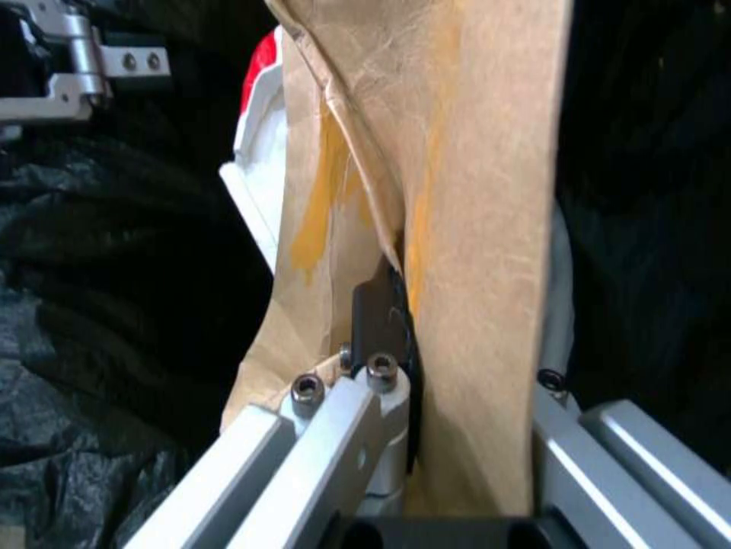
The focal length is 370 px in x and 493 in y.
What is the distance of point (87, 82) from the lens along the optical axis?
0.15 metres

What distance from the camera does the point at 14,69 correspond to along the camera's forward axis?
0.14m

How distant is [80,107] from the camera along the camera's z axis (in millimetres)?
147

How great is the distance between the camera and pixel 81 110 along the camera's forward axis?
0.485 feet

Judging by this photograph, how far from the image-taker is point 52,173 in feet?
0.52

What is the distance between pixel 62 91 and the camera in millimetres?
142

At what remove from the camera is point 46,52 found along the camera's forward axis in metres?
0.14

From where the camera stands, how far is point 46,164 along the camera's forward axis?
15.5 cm
